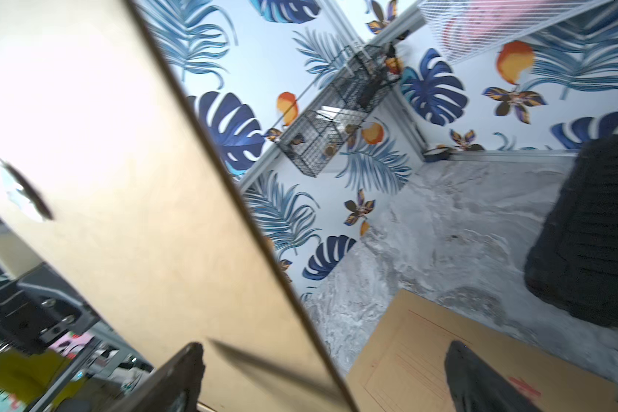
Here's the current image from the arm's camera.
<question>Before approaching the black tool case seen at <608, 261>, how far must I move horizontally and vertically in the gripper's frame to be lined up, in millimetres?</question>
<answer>right: 346 / down: 95</answer>
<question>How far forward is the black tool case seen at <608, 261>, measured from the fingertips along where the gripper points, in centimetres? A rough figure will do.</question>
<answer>19</answer>
